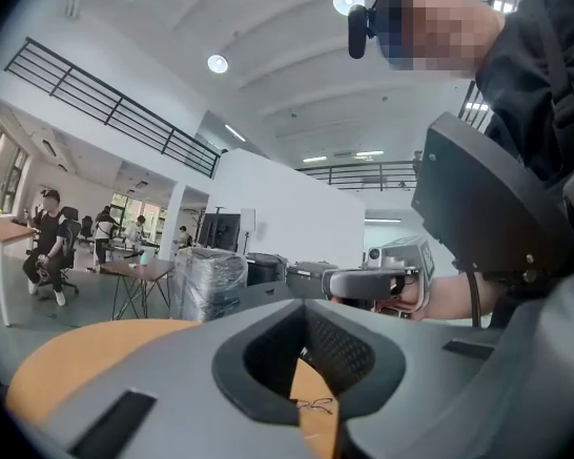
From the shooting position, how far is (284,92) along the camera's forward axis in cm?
486.0

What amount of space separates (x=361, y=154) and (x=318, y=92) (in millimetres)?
3810

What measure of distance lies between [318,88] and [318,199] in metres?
4.761

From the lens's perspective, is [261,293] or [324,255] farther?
[324,255]

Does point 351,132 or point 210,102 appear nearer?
point 210,102

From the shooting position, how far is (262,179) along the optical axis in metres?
3.805

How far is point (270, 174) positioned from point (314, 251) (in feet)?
6.954

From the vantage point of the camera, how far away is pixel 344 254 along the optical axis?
268.5 cm

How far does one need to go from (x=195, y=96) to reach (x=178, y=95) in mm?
623

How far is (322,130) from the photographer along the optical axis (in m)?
6.407

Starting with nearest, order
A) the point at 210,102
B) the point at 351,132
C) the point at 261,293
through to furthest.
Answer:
the point at 261,293 < the point at 210,102 < the point at 351,132

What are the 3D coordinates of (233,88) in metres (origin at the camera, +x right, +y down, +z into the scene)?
(-2.210, -5.398, 4.701)

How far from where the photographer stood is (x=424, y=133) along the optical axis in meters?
4.695

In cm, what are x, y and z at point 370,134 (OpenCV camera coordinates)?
(379.4, -433.4, 590.5)

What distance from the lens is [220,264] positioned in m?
1.502

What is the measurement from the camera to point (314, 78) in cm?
403.7

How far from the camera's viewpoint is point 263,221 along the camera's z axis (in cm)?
358.1

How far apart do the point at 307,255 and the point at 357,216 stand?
118.5 centimetres

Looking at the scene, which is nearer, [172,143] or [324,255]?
[324,255]

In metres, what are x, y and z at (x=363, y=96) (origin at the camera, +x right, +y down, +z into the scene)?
(2.708, -4.872, 4.211)

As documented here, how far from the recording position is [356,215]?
2662 millimetres

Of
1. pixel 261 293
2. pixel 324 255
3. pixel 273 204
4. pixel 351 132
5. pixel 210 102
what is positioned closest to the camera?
pixel 261 293

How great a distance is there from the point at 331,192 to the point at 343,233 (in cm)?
83.4
